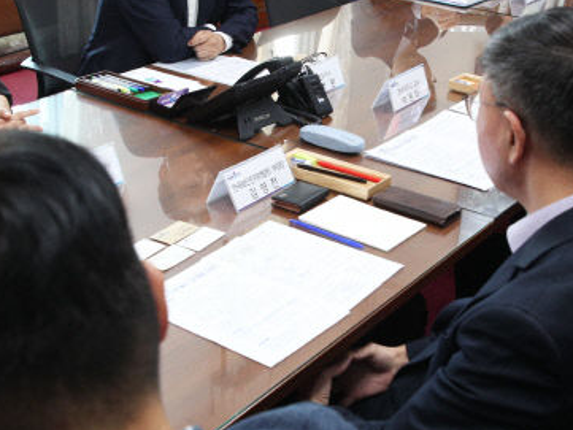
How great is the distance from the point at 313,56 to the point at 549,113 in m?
1.46

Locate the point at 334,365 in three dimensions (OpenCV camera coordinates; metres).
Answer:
(0.08, 0.26, 1.57)

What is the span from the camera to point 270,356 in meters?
1.42

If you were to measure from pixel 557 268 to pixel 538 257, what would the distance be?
0.05m

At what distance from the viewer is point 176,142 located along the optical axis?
221 centimetres

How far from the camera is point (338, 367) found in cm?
157

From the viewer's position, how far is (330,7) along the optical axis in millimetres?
3725

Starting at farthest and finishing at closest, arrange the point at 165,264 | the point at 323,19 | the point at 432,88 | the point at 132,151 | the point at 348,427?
1. the point at 323,19
2. the point at 432,88
3. the point at 132,151
4. the point at 165,264
5. the point at 348,427

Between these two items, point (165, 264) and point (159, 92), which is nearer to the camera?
point (165, 264)

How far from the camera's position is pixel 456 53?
9.73 ft

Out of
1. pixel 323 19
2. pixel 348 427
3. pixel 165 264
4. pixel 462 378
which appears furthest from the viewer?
pixel 323 19

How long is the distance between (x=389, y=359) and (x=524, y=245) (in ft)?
1.41

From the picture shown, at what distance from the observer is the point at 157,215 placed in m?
1.85

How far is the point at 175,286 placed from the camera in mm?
1591

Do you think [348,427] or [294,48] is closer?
[348,427]

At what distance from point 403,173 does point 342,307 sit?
605 mm

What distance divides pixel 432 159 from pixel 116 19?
1.25 m

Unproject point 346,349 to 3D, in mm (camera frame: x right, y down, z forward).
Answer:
(102, 227, 1546)

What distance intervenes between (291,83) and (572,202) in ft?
3.72

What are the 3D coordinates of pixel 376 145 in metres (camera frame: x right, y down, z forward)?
(0.22, -0.17, 2.21)

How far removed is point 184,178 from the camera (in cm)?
201

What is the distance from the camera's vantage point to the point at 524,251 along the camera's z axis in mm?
1298

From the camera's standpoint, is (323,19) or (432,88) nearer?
(432,88)
